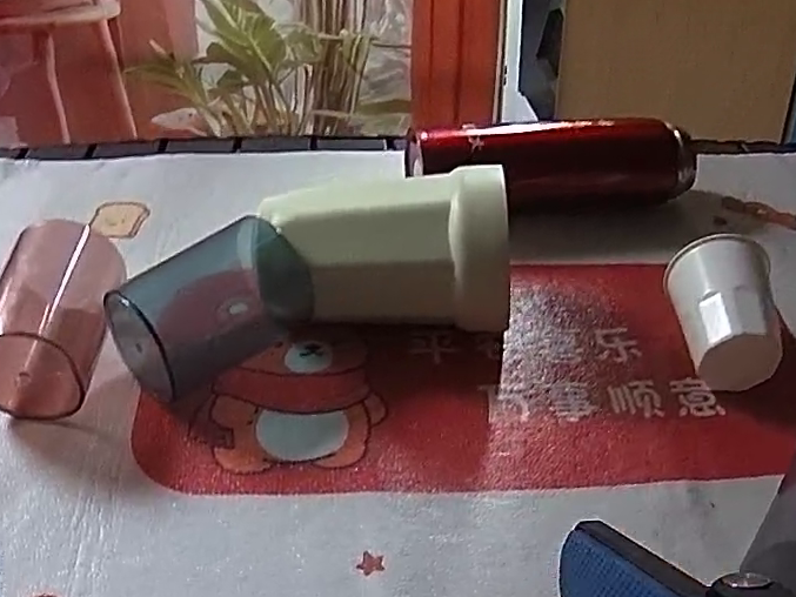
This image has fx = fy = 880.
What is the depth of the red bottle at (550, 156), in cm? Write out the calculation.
Physical span ≈ 5.3 cm
Endpoints: (549, 122), (552, 205)
Span in the image = sqrt((552 - 549)^2 + (205 - 122)^2) = 83 px
Depth = focal length * physical span / span in the image = 880 * 5.3 / 83 = 56.2 cm
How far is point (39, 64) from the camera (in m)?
1.160
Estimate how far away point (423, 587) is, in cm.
35.8
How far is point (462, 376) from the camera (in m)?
0.455
